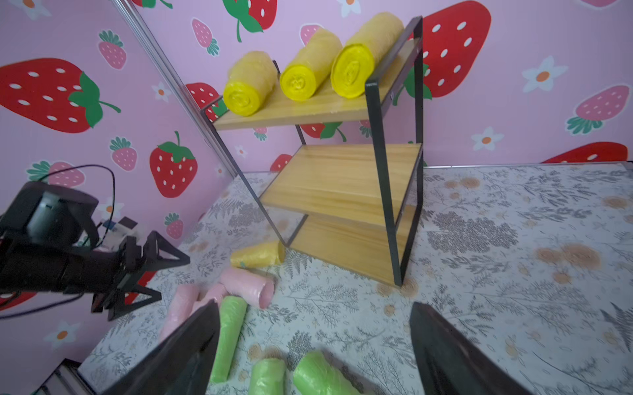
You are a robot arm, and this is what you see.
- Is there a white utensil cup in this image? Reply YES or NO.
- NO
- Where in the image can you see a shelf? Don't guess: give "missing" if it isn't shown.
- (339, 178)
